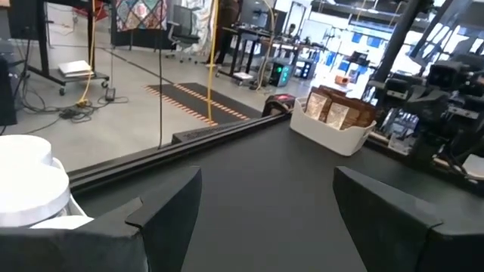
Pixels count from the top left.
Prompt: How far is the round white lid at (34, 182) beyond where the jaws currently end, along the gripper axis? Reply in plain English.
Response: About 3.4 cm along the axis.

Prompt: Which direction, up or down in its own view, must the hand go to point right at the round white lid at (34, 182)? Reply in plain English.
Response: In the picture, down.

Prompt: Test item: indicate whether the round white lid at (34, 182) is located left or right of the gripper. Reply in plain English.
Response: Left!

